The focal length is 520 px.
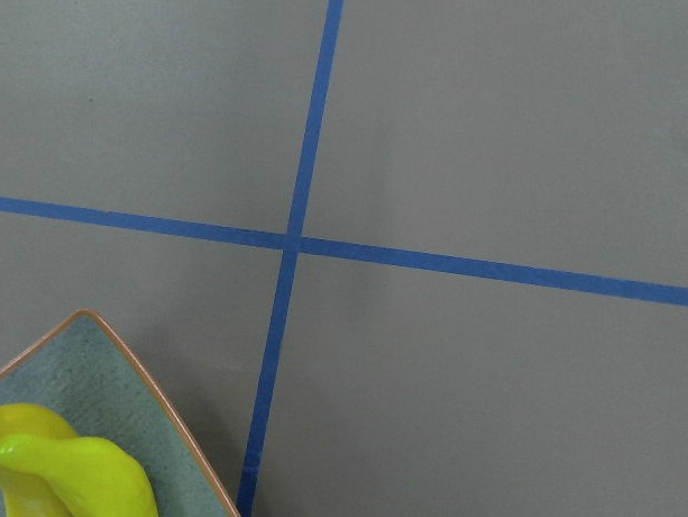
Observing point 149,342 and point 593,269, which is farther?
point 149,342

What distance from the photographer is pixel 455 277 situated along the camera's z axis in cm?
30.9

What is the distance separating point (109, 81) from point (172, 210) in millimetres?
111

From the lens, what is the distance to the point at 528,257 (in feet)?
0.994

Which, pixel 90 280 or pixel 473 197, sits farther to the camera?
pixel 90 280

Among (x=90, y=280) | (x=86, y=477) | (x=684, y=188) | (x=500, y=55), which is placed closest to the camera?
(x=86, y=477)

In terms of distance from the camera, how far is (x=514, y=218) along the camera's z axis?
30.8cm

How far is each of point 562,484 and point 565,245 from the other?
0.435 feet

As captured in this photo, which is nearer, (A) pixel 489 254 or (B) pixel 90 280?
(A) pixel 489 254

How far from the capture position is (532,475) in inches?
11.20

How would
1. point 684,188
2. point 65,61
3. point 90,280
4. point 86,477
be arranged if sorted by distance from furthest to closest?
point 65,61 → point 90,280 → point 684,188 → point 86,477

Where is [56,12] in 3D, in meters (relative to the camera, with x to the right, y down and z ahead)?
(-0.215, -0.184, 0.391)

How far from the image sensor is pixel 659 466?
0.900 ft

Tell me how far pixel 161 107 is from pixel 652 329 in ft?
1.111

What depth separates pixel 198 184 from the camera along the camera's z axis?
1.141ft

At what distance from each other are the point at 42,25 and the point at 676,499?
0.516m

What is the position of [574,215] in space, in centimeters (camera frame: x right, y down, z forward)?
(13.4, -2.5, 30.2)

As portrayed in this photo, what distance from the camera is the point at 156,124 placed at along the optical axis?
0.360m

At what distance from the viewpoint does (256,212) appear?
13.28 inches

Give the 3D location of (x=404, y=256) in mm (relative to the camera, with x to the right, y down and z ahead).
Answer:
(37, -1, 316)

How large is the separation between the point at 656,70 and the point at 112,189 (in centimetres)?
35.3

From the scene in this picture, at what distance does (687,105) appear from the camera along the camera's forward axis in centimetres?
30.1

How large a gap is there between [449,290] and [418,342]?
36mm
